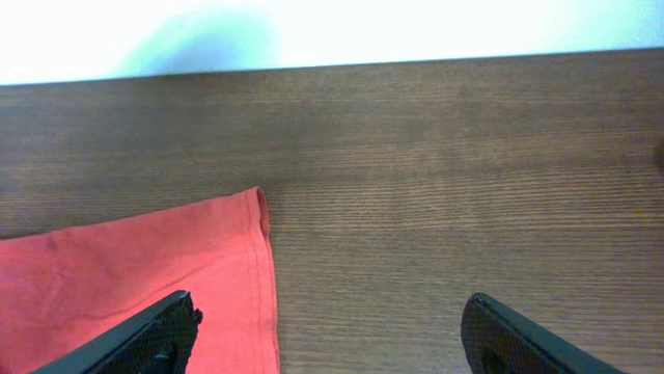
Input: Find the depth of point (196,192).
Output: I'd say 270 mm.
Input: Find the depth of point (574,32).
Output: I'd say 263 mm.
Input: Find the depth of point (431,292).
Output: I'd say 226 mm.
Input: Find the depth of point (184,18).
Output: I'd say 255 mm.
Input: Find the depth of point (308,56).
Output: I'd say 292 mm.
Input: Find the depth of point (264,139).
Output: I'd say 281 mm.
